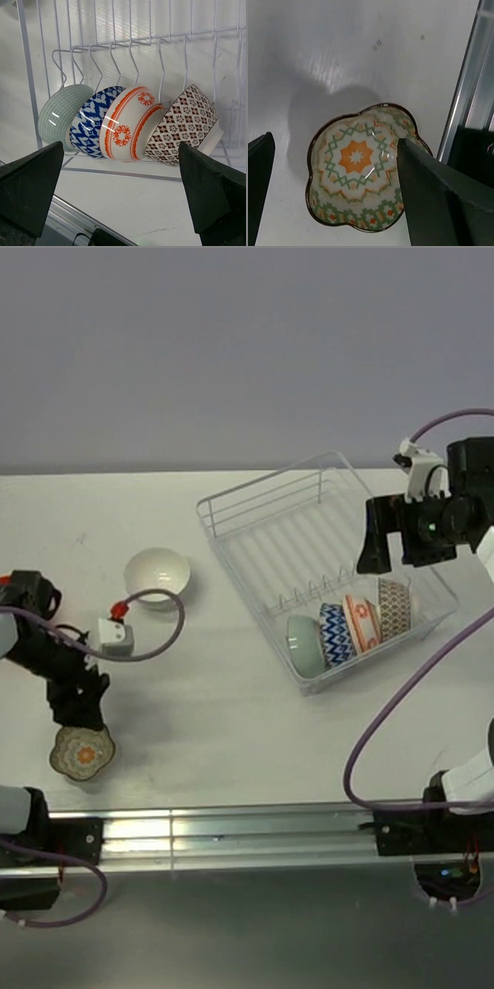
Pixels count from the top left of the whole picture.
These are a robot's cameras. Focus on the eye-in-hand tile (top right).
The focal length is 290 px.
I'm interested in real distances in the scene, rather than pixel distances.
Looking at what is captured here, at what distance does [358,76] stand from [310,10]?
0.197 feet

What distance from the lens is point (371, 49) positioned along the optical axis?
22.0 centimetres

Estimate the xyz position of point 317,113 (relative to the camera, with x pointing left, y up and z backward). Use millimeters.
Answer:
(41, 7, -218)

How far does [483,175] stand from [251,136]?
0.721ft

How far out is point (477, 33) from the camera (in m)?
0.252

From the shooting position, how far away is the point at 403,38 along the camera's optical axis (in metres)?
0.228

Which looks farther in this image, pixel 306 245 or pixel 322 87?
pixel 306 245

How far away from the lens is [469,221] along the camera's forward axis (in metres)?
0.065

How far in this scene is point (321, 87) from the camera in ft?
0.700

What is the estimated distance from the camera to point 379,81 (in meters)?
0.230

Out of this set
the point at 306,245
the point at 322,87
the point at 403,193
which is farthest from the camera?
the point at 306,245

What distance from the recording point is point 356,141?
225 mm

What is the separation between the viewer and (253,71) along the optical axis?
0.628 ft

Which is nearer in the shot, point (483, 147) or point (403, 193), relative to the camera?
point (403, 193)

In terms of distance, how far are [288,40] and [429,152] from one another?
6.09 inches

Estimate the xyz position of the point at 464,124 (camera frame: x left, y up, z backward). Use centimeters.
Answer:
(-8.6, -0.1, -27.6)

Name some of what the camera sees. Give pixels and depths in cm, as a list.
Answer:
- bowl [359, 166]: 22.9 cm

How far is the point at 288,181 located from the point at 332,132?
0.053m
